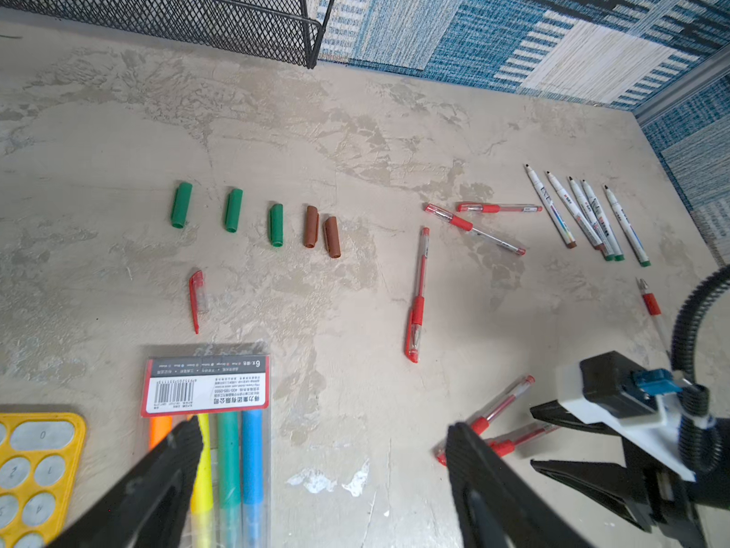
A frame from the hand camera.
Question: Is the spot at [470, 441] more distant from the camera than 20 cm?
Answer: No

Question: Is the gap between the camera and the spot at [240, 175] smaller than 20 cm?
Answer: No

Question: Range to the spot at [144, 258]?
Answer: That's 24.6 cm.

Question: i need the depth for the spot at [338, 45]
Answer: It's 42.2 cm away.

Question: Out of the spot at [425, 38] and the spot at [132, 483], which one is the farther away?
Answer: The spot at [425, 38] is deeper.

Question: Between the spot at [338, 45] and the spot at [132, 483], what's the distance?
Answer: The distance is about 49.8 cm.

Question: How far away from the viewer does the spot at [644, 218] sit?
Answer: Its depth is about 58.4 cm.

